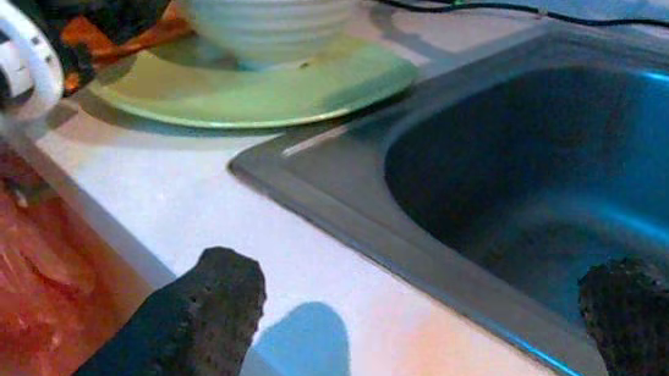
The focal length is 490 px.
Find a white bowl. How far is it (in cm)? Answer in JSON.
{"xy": [300, 3], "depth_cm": 33.2}
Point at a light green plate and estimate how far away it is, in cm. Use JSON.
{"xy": [186, 82], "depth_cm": 35.3}
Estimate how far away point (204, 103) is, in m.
0.326
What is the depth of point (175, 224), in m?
0.237
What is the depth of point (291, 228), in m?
0.233
